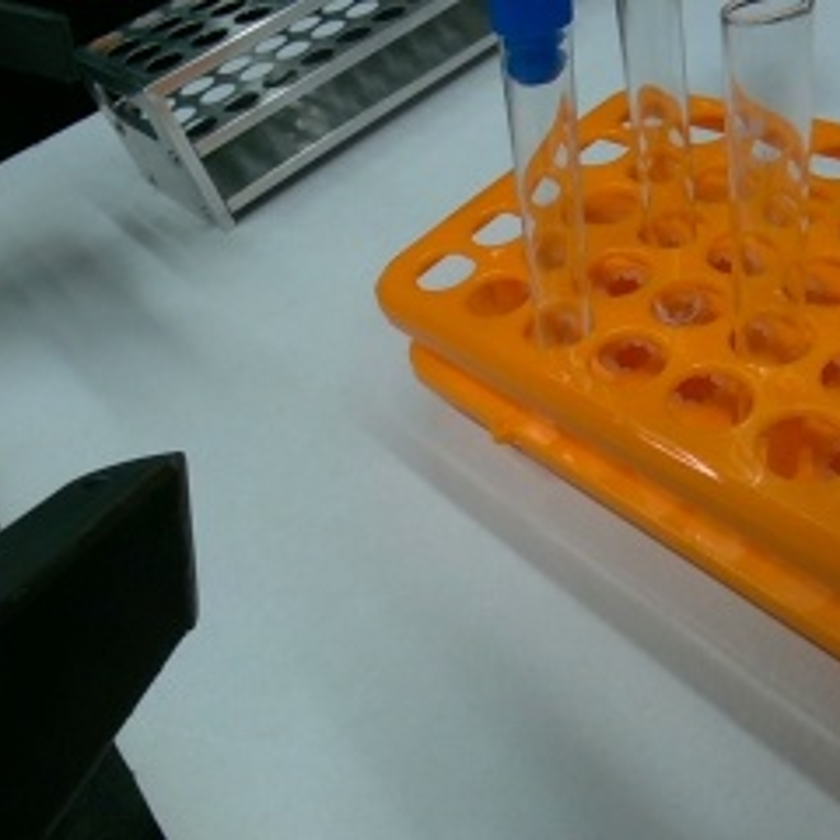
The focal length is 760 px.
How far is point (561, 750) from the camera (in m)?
0.168
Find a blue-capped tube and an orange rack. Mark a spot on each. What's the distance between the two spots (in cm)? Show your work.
Blue-capped tube: pixel (544, 197), depth ≈ 16.3 cm
Orange rack: pixel (775, 467), depth ≈ 14.9 cm
Difference across the image ≈ 7.2 cm
Depth difference = 16.3 - 14.9 = 1.4 cm
Distance = √(difference across the image² + depth difference²) = √(7.2² + 1.4²) = 7.3 cm
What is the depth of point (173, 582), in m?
0.086
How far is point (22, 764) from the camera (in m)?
0.062
